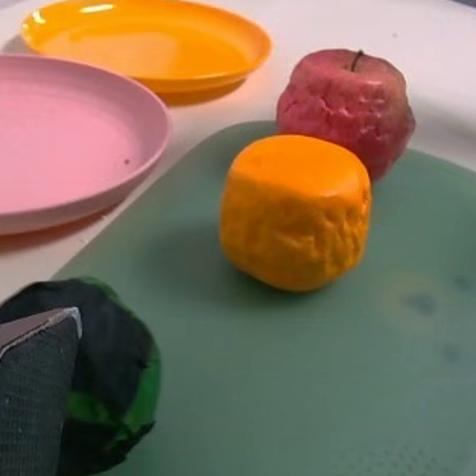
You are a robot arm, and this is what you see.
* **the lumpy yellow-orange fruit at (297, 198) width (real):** 0.063 meters
